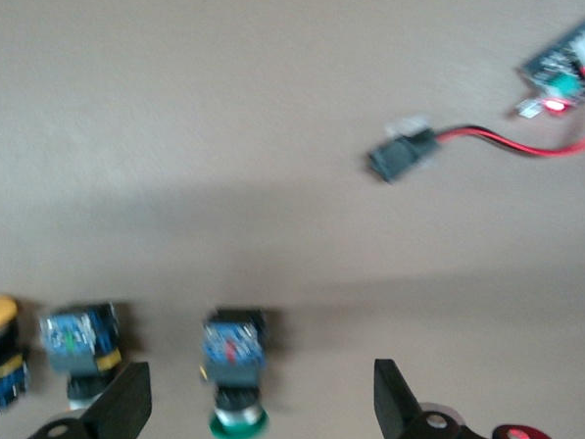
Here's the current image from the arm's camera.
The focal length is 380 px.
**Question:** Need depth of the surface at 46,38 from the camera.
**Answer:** 23.5 centimeters

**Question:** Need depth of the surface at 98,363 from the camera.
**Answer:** 24.3 centimeters

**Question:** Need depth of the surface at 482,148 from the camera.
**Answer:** 21.8 centimeters

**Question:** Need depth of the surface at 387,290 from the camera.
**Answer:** 23.8 centimeters

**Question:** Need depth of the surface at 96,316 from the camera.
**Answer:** 24.6 centimeters

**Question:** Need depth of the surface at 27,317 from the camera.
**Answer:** 27.3 centimeters

